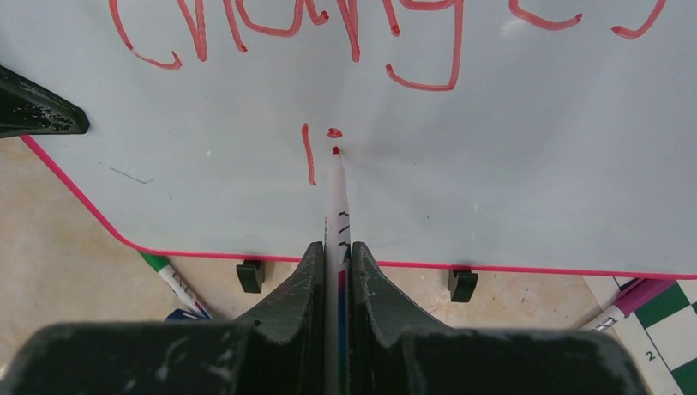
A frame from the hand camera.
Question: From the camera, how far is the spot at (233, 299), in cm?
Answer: 29.5 cm

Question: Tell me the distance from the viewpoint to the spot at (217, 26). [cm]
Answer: 13.8 cm

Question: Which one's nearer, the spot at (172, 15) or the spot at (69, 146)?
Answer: the spot at (172, 15)

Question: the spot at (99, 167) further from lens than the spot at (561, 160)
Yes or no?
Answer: yes

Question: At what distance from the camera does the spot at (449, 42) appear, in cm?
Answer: 13.5 cm

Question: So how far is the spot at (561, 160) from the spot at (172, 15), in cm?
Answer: 17.8 cm

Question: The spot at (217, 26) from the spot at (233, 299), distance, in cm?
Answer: 21.8 cm

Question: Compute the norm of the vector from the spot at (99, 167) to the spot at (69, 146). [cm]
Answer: 1.7 cm

